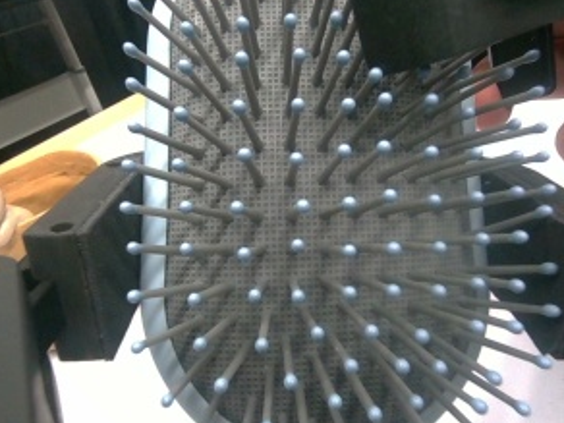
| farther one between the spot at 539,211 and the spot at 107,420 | spot at 107,420 |
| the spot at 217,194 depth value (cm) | 9 |
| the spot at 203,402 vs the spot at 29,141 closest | spot at 203,402 |
